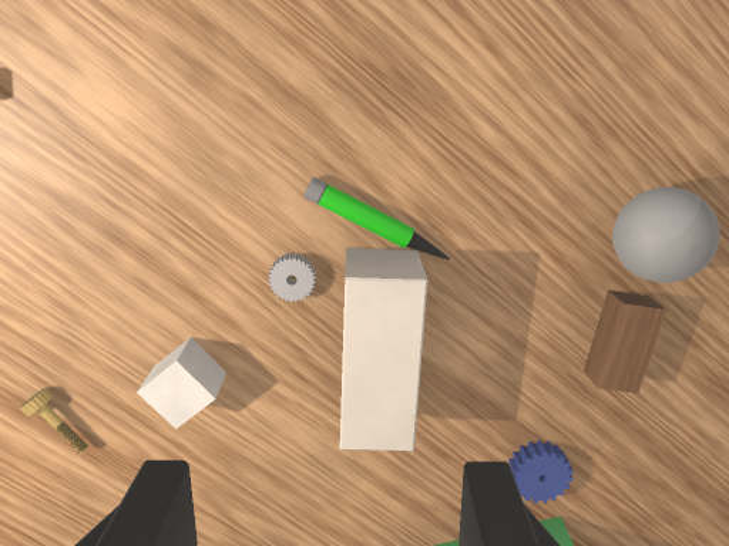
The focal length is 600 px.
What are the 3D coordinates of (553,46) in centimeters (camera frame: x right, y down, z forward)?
(10.9, -13.2, 34.7)

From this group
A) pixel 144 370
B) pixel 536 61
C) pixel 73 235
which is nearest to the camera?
pixel 536 61

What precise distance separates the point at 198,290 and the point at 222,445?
119 mm

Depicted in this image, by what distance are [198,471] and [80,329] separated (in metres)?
0.13

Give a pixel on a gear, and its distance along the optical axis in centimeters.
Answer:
(292, 285), 38.0 centimeters

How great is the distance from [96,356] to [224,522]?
160mm

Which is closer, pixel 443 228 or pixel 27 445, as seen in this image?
pixel 443 228

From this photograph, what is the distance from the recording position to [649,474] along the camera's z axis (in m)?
0.45

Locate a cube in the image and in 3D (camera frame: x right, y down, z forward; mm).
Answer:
(182, 383), at (-114, 69, 375)

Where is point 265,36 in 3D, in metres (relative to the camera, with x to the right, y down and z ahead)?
(-0.057, -0.136, 0.343)

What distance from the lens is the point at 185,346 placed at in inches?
15.34

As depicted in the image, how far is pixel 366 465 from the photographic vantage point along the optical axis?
1.438 ft

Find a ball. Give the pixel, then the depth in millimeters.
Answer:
[665, 235], 330 millimeters

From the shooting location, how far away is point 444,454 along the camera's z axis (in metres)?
0.44

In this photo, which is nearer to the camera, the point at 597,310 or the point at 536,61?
the point at 536,61

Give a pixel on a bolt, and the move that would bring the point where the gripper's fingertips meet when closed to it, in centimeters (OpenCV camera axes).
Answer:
(53, 418), offset (-20.5, 5.8, 30.0)

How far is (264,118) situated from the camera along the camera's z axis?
358mm

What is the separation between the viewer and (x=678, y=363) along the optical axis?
0.42 m

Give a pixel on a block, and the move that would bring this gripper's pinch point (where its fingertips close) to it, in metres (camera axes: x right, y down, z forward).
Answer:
[382,349], offset (0.017, 0.002, 0.236)

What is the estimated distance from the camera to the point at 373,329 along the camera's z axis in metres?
0.34

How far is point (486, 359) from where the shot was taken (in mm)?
412

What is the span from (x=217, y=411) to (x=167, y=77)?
0.736ft

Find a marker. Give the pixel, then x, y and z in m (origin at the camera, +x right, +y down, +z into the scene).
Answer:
(369,218), at (0.003, -0.033, 0.364)
